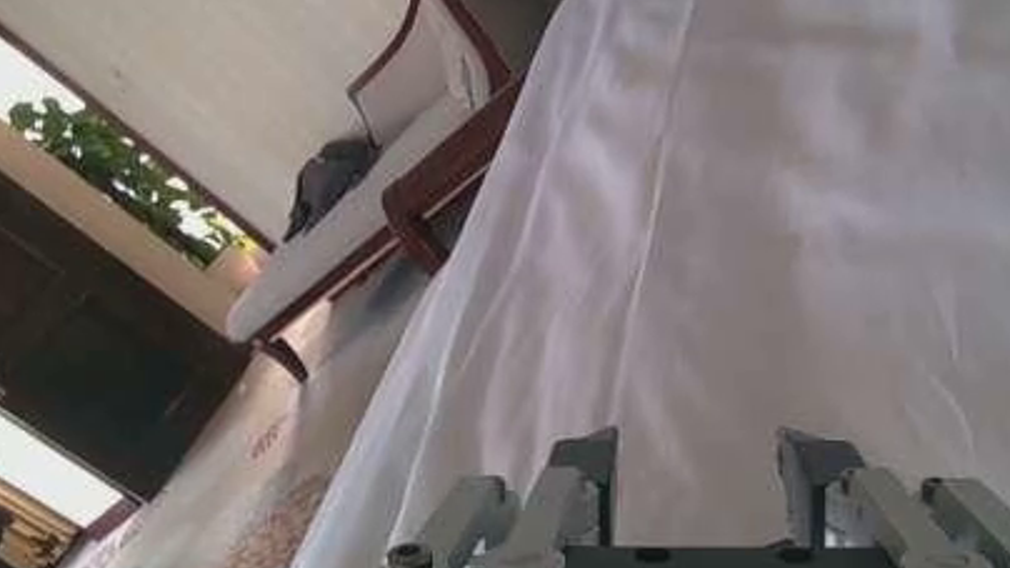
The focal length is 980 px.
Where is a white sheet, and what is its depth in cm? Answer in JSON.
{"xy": [1006, 136], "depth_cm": 41.6}
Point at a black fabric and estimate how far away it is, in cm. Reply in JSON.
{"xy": [341, 166], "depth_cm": 372.5}
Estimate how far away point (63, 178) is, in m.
4.69
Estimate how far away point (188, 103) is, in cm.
401.5
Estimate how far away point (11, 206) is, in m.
4.46
